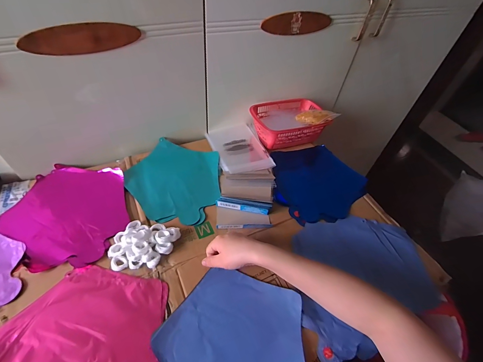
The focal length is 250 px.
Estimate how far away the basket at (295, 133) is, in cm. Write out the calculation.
Edges: (257, 135), (330, 121)
Physical span ≈ 21.4 cm
Span in the image = √((330 − 257)² + (135 − 121)²) = 74 px
Distance = focal length × physical span ÷ span in the image = 250 × 21.4 ÷ 74 = 72.3 cm
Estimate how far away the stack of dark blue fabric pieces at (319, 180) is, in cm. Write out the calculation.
Edges: (274, 181), (367, 181)
Physical span ≈ 23.3 cm
Span in the image = 367 − 274 = 93 px
Distance = focal length × physical span ÷ span in the image = 250 × 23.3 ÷ 93 = 62.6 cm
